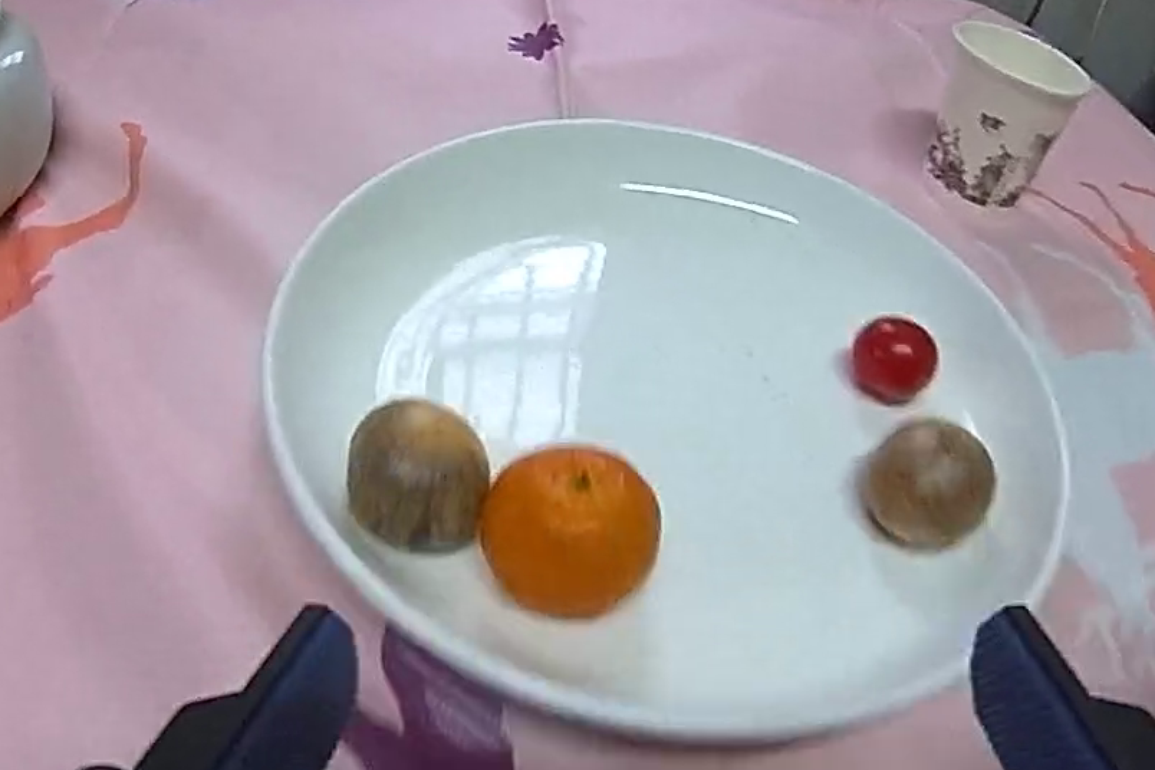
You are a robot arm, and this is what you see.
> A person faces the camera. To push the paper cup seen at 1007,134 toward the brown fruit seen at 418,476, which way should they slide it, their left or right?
Right
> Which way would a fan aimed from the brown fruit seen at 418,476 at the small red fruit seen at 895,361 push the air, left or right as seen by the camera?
Right
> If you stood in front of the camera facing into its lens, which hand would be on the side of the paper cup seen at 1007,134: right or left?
Left
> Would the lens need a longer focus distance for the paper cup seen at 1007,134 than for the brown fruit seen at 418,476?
Yes
